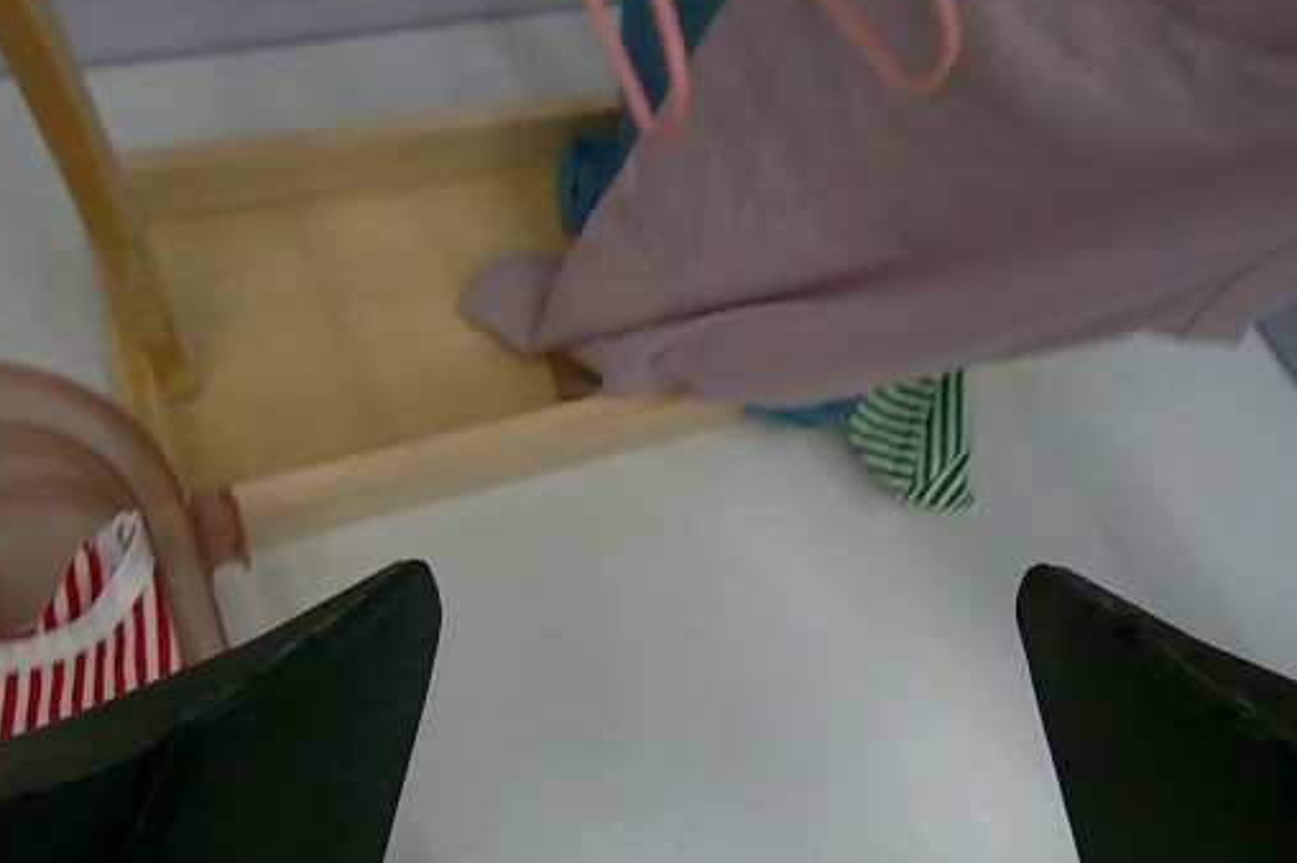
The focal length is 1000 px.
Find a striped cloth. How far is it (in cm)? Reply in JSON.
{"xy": [907, 430], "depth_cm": 62.7}
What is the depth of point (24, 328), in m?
0.549
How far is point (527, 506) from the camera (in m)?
0.579
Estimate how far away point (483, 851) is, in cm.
49.2
